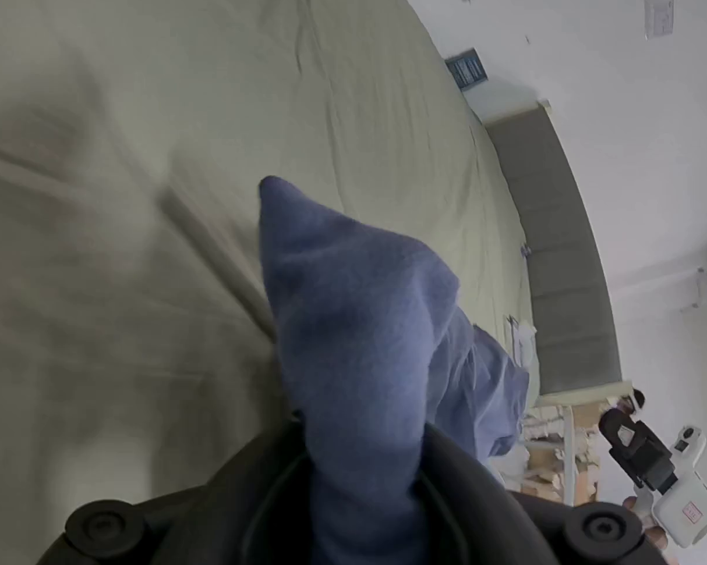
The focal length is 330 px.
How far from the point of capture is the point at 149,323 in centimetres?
12.3

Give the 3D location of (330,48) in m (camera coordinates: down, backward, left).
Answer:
(-0.246, -0.291, 0.025)

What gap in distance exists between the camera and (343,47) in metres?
0.32

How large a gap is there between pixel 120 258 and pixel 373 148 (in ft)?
0.91

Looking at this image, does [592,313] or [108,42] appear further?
[592,313]

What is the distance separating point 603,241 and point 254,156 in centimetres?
233.2

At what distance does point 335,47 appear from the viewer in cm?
30.4

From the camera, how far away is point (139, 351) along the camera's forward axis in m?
0.12

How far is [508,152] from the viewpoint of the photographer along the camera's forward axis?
122.9 centimetres

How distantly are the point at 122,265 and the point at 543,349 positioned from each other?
1138 mm

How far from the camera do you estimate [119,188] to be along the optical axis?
0.12 metres

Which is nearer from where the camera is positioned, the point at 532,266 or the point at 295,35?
the point at 295,35

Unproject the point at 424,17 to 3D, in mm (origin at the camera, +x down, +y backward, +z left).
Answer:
(-894, -861, -244)

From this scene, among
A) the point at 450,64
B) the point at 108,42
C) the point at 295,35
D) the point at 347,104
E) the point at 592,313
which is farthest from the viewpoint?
the point at 450,64

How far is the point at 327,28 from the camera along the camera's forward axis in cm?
29.5

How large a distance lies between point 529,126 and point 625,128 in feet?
2.02

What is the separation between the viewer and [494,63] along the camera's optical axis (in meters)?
1.02

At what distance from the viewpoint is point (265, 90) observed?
198 millimetres

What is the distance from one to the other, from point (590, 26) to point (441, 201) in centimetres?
114.3

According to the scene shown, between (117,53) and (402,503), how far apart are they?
21.3cm

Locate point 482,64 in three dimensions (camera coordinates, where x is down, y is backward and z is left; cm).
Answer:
(-83.8, -103.2, -50.5)

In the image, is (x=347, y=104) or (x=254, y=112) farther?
(x=347, y=104)

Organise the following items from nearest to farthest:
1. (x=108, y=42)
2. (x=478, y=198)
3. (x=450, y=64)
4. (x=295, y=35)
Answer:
(x=108, y=42) < (x=295, y=35) < (x=478, y=198) < (x=450, y=64)
